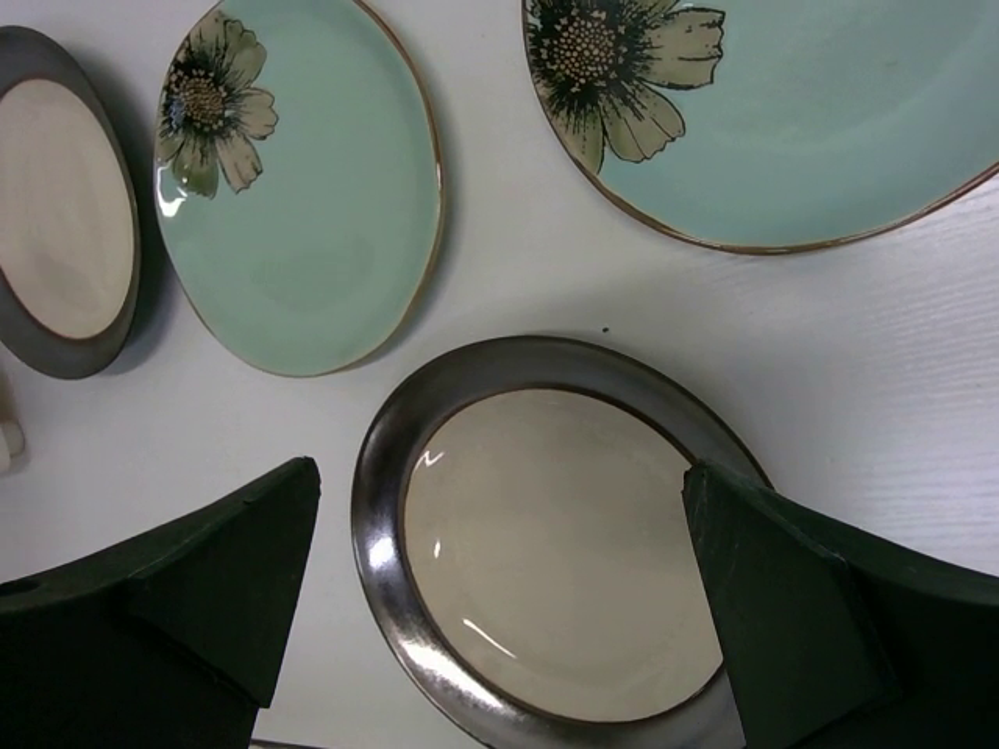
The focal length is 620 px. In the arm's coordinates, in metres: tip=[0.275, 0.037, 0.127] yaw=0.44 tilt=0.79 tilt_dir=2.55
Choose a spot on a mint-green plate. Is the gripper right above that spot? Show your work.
Mint-green plate: pixel (300, 188)
Where the gripper would land: (634, 383)
Error right in the image ≈ -0.190 m
Error up in the image ≈ 0.087 m
Image right, in the arm's axes = (cos(yaw), sin(yaw)) = (cos(0.44), sin(0.44)) = (0.905, 0.426)
Image up, in the arm's axes = (-sin(yaw), cos(yaw)) = (-0.426, 0.905)
Move = error right * image right + error up * image up = -0.190 * (0.905, 0.426) + 0.087 * (-0.426, 0.905) = (-0.209, -0.002) m
New position = tip + move = (0.275, 0.037) + (-0.209, -0.002) = (0.066, 0.035) m
Distance to move = sqrt((-0.209)^2 + (-0.002)^2) = 0.209 m
Lined up (within 0.02 m)? 0.209 >= 0.02, so no
